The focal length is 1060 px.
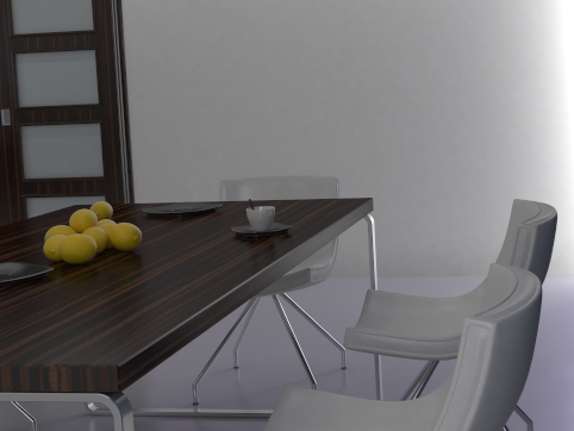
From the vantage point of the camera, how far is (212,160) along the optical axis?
643 cm

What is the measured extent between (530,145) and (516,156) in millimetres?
102

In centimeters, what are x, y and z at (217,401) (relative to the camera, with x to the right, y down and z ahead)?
(-26, 70, 412)

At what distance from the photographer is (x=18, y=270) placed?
2628 millimetres

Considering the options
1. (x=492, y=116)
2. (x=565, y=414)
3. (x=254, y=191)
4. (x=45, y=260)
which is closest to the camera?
(x=45, y=260)

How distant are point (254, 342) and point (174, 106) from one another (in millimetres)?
2010

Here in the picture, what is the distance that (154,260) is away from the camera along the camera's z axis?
2.71 m

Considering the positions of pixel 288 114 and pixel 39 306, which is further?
pixel 288 114

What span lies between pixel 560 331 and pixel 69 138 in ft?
11.1

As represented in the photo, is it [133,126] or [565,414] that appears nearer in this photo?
[565,414]

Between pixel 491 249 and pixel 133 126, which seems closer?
pixel 491 249

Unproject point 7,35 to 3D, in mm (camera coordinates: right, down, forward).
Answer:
(-1719, -1122, 6701)

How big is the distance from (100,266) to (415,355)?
2.91 feet

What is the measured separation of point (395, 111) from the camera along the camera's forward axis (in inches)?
239

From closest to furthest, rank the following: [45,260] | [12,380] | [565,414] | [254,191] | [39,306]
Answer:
[12,380]
[39,306]
[45,260]
[565,414]
[254,191]

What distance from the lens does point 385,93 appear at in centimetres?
608

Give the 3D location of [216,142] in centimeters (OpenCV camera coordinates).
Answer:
(-42, -44, 640)

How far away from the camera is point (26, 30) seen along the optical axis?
6680mm

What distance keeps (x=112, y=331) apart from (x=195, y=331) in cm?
17

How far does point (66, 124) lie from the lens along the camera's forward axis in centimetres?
668

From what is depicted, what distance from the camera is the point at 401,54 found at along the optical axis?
601 centimetres

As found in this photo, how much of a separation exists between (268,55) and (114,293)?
407 cm

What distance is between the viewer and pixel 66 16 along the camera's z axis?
6596 mm
